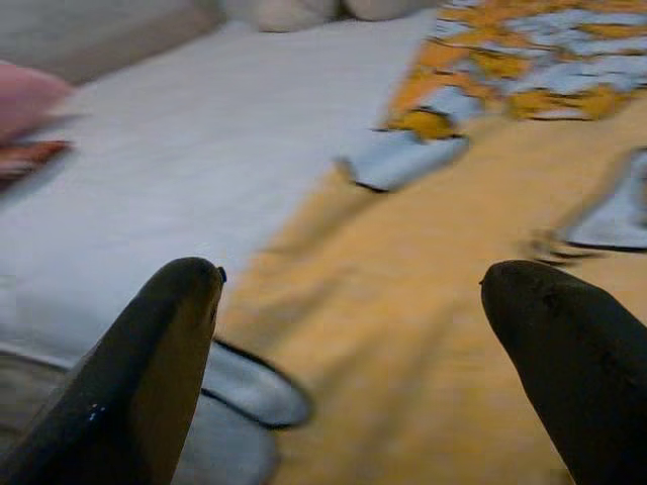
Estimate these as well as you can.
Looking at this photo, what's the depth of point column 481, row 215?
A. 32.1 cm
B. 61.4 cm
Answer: A
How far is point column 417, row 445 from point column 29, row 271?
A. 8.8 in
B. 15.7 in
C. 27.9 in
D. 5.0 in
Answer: B
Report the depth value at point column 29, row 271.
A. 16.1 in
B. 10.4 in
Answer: A
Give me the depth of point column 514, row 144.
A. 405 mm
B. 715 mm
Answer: A
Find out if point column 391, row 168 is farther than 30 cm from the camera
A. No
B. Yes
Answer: B
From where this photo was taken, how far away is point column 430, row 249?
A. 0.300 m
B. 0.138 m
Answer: A
